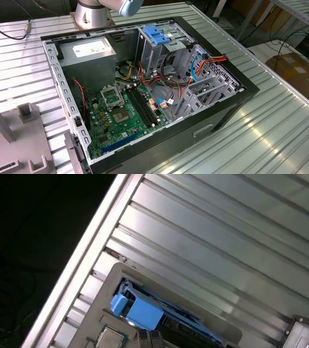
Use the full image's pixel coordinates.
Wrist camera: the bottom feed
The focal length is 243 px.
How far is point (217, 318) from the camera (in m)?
0.359
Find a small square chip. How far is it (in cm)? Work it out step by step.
Position in the image: (109, 340)
Edges: (99, 335), (120, 347)
Apparent size = √((120 − 99)² + (347 − 335)²) = 24 px
Real size ≈ 3.5 cm
Distance from the camera = focal length × real size ÷ apparent size = 243 × 3.5 ÷ 24 = 35.4 cm
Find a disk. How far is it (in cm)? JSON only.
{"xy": [145, 313], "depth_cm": 20.4}
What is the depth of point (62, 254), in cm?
118.7
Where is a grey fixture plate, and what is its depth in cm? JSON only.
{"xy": [112, 281], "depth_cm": 35.4}
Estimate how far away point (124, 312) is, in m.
0.207
